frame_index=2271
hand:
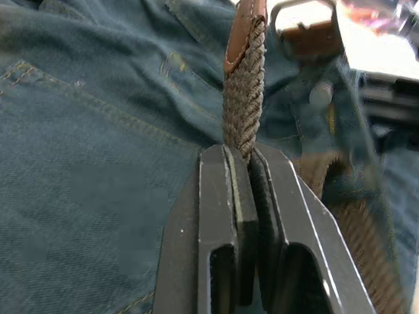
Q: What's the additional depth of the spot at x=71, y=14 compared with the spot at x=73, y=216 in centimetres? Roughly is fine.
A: Approximately 8cm
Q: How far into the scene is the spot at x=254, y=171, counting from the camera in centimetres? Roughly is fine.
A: Approximately 8cm
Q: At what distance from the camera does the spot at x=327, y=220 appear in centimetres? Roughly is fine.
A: Approximately 6cm
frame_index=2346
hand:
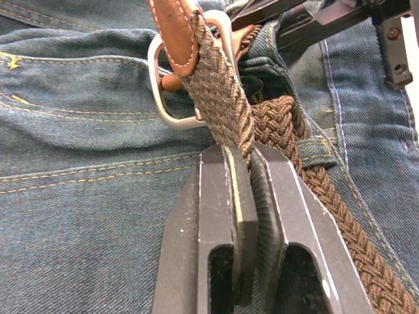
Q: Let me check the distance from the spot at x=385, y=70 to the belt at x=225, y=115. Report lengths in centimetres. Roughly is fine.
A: Approximately 12cm
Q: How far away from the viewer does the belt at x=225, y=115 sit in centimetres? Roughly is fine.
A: Approximately 9cm
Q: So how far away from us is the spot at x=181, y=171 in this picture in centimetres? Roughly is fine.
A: Approximately 13cm
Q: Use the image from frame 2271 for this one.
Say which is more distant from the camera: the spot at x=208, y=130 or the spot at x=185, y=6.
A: The spot at x=185, y=6
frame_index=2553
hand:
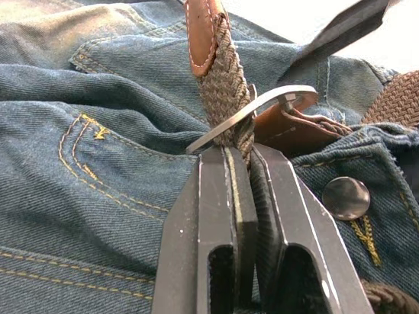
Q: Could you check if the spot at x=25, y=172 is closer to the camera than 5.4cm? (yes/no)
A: No
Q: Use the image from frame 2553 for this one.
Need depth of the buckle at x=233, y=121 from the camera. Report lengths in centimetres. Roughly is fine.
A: Approximately 8cm
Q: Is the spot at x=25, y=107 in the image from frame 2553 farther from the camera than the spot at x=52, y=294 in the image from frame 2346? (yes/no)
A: Yes
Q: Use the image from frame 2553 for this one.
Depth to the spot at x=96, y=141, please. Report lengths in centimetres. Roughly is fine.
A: Approximately 16cm
